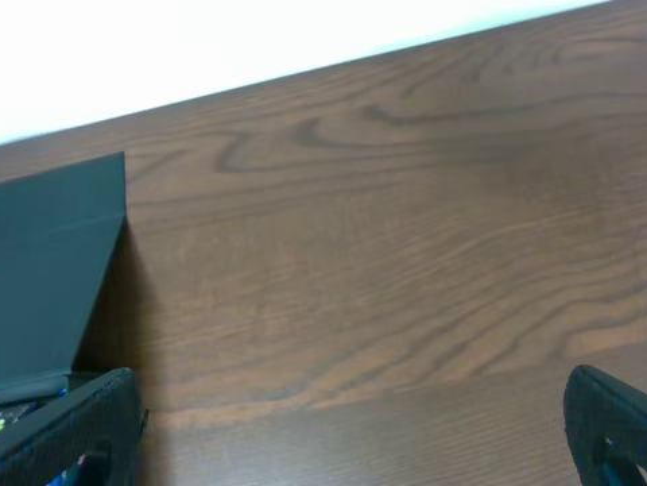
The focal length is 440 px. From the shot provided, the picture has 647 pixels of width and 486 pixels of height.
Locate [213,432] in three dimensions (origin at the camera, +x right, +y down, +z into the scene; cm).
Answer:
(-9.5, 16.5, 38.7)

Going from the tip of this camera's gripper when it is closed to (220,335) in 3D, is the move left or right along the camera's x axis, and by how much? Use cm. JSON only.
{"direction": "left", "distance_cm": 10.0}

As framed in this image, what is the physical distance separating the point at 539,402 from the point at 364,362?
0.147 metres

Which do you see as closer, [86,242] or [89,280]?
[89,280]

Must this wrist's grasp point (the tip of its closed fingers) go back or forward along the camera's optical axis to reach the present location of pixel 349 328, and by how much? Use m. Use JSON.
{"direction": "forward", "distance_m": 0.299}

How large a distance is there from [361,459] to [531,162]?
0.312 meters

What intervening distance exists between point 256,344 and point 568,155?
34.5 centimetres

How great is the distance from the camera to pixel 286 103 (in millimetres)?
480

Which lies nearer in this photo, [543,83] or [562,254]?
[562,254]

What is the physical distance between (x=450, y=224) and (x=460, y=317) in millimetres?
87

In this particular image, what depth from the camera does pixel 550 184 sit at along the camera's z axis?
1.318 feet

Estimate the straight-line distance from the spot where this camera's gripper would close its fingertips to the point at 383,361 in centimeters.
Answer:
29.7

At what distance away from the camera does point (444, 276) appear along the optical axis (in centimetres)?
39.3

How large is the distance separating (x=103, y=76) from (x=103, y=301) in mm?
240

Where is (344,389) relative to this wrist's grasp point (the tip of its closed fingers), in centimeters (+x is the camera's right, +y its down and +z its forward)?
(1.4, 9.2, 28.3)

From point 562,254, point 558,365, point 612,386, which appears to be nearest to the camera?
point 612,386

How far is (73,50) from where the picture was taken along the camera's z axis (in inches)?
17.50

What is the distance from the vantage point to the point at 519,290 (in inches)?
14.85

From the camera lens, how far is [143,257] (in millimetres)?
453

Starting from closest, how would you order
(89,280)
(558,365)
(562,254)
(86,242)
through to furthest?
(558,365) → (562,254) → (89,280) → (86,242)

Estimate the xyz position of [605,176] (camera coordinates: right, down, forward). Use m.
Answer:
(0.266, -0.063, 0.394)

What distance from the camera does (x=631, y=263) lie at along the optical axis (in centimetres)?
36.7

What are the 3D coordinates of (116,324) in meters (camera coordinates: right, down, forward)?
(-0.200, 0.079, 0.435)

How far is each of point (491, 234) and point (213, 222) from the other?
27.2cm

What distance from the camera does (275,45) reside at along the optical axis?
0.471m

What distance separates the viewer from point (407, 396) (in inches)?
14.45

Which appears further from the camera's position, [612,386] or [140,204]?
[140,204]
